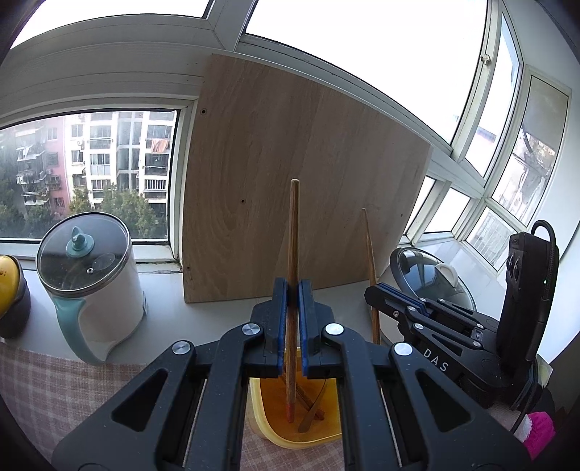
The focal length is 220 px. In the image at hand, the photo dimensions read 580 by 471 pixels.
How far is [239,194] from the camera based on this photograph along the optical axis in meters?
0.32

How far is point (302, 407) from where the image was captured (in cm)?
23.9

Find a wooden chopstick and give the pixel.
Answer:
(293,232)

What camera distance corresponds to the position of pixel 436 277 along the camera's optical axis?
1.366 feet

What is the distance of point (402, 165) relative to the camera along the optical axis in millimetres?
449

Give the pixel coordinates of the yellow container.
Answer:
(268, 427)

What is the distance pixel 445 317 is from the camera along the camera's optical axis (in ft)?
0.48

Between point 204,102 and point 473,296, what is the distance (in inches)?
46.27

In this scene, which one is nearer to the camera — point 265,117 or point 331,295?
point 265,117

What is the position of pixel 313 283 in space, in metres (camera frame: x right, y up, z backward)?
(0.051, -0.126, -0.500)

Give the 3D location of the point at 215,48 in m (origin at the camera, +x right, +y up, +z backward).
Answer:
(-0.104, 0.249, -0.219)

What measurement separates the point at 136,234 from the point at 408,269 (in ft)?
1.96

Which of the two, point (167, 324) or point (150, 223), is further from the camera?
point (150, 223)

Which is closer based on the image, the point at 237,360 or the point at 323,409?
the point at 237,360

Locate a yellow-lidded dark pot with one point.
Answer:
(10, 289)

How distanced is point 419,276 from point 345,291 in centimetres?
19.5

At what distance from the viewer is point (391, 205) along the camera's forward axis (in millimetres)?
493

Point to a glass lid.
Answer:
(87, 286)

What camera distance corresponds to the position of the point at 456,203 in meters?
1.05

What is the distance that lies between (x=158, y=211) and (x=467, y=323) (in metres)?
0.51

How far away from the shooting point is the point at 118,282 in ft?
0.71
